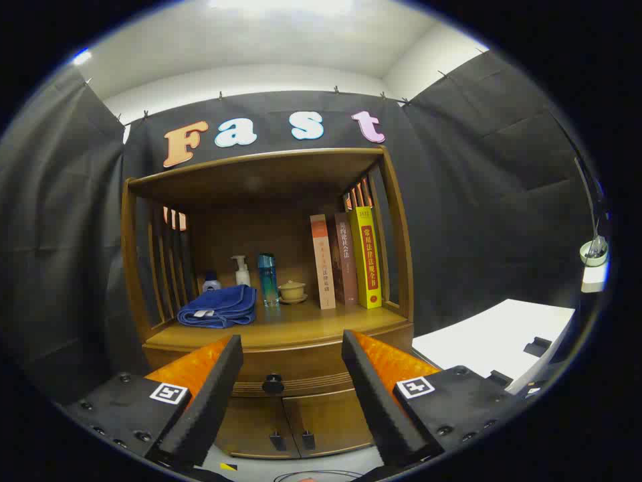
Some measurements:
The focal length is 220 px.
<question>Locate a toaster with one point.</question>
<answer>The camera can't see the toaster from here.</answer>
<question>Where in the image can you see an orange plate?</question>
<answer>I don't see an orange plate.</answer>
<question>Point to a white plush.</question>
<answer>I don't see a white plush.</answer>
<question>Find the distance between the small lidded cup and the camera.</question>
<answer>64.3 cm</answer>
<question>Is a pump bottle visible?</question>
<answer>Yes</answer>
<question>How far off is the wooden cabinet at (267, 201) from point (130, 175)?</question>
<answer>116.6 cm</answer>
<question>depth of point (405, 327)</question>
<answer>38.0 cm</answer>
